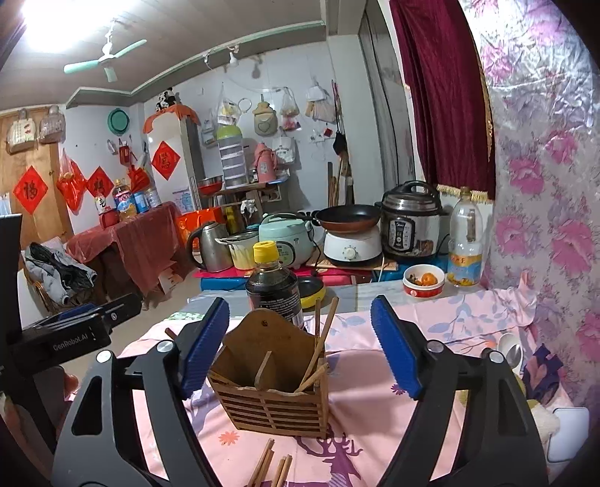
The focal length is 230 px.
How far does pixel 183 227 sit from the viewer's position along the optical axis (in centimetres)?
193.5

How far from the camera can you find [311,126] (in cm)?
212.9

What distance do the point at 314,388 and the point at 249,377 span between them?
12.7 cm

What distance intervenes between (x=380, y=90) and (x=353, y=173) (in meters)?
0.886

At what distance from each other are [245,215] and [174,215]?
70.3cm

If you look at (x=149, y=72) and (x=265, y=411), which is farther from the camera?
(x=149, y=72)

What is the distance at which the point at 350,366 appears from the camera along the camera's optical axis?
37.5 centimetres

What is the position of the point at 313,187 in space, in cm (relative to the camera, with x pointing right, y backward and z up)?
(13.7, -236.7, 54.6)

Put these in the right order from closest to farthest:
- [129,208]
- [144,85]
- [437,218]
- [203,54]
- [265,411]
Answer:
[265,411] → [437,218] → [129,208] → [203,54] → [144,85]

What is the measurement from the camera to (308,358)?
10.60 inches

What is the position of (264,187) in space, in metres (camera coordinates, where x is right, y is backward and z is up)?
(-0.323, -2.025, 0.470)

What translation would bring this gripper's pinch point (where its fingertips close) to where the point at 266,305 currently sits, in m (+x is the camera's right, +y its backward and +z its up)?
(-0.046, -0.163, -0.049)

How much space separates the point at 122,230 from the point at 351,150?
6.682ft

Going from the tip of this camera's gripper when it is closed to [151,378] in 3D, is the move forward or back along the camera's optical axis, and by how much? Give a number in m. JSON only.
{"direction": "back", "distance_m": 0.068}

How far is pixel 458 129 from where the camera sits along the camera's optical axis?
1.858 feet

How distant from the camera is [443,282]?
51.0 centimetres

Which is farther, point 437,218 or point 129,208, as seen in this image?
point 129,208

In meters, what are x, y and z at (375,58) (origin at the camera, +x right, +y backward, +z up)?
(0.719, -1.619, 1.737)

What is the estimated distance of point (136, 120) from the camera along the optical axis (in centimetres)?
218.8

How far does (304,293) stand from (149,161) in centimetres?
283.8

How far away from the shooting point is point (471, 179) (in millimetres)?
478

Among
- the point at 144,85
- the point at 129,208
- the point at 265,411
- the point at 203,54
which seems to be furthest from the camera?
the point at 144,85

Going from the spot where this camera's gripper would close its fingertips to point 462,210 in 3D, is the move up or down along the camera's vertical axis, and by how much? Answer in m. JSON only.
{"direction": "up", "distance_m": 0.116}

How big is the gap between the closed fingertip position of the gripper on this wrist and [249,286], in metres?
0.198

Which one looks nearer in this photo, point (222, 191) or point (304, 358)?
point (304, 358)

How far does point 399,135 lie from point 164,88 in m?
2.775

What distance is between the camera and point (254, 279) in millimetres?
312
